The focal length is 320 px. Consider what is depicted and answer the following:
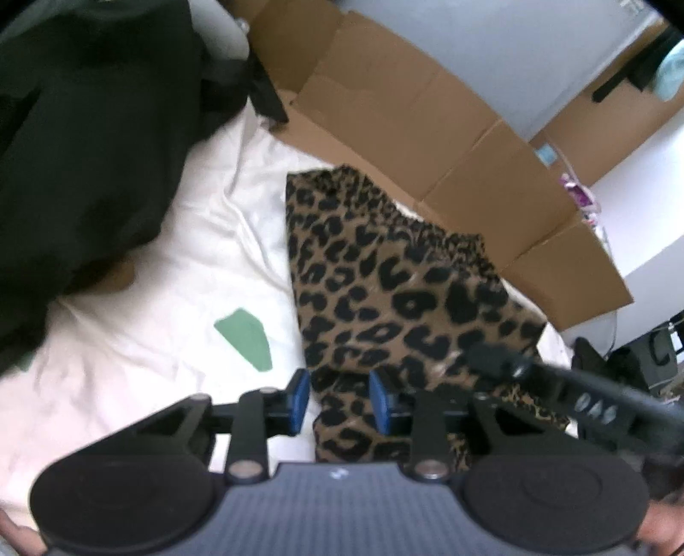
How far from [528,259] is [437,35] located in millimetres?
483

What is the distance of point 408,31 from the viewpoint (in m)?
0.45

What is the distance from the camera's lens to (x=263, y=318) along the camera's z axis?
0.26 meters

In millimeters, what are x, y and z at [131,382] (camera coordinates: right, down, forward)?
(-152, 64, 177)

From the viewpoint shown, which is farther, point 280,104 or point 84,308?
point 280,104

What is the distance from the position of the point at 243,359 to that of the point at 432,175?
438 millimetres

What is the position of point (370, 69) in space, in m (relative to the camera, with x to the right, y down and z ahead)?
(0.037, -0.347, 0.403)

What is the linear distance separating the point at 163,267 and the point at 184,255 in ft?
0.07

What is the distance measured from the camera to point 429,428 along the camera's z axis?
0.245 feet

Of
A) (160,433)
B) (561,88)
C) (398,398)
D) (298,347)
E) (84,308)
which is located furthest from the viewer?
(561,88)

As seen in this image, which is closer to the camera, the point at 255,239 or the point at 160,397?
the point at 160,397

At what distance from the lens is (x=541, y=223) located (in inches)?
19.80

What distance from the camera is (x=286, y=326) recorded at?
26.3cm

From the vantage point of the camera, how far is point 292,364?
0.25 metres

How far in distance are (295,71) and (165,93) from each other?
329 mm

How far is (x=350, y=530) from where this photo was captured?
0.132ft

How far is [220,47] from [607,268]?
2.383 ft

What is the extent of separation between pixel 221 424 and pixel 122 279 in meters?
0.18

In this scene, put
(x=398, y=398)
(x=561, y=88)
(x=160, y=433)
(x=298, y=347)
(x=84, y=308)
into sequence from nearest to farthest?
(x=160, y=433) < (x=398, y=398) < (x=84, y=308) < (x=298, y=347) < (x=561, y=88)

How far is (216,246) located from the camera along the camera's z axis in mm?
265

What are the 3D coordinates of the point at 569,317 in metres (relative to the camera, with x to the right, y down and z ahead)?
(0.469, 0.054, 0.543)

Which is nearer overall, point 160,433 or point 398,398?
point 160,433

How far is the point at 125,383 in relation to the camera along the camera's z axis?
174 mm
